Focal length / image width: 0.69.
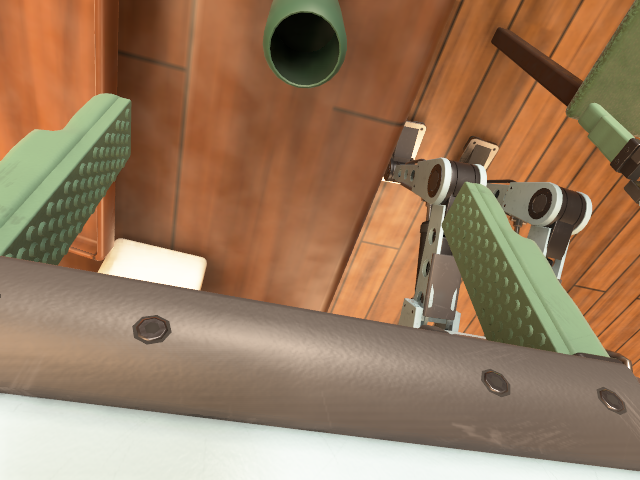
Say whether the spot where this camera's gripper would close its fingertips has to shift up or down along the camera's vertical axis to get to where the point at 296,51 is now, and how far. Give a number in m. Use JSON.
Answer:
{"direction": "up", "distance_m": 0.145}

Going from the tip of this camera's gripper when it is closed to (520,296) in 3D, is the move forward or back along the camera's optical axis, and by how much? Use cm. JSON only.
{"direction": "back", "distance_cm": 3.7}

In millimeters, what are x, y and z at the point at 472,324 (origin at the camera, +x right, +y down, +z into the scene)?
(613, 340, 1789)

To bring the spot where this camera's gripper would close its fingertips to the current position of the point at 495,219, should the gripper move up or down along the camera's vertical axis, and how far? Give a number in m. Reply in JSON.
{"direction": "down", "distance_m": 0.018}

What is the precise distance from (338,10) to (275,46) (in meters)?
0.06

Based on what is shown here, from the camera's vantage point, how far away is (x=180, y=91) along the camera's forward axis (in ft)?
1.39

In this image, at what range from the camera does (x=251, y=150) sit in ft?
1.52

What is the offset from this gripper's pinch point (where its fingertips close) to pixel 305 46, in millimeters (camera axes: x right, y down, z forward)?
(-7, -149, 248)

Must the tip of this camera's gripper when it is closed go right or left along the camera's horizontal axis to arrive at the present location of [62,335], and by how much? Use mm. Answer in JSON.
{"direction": "left", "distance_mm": 25}

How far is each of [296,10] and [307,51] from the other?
11.0 cm

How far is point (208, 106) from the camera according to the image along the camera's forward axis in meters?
0.43

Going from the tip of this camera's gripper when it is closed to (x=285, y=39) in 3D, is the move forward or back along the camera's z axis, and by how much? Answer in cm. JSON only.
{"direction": "forward", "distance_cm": 24.4}

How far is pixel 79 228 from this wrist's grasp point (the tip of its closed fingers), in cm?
7.0

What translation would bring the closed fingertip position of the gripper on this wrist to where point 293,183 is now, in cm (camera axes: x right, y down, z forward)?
(-2.3, -3.8, 33.8)

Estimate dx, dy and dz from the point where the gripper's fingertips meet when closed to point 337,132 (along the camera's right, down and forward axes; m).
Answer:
(0.024, -0.085, 0.302)

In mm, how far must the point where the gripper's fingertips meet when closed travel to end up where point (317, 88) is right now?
299

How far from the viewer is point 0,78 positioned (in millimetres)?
371

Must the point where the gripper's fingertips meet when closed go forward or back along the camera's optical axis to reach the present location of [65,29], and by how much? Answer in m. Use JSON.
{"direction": "forward", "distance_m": 0.189}

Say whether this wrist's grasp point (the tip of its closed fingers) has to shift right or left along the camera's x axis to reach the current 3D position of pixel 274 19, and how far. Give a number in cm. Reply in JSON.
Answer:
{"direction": "left", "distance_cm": 2.5}

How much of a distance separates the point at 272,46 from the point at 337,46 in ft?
0.17
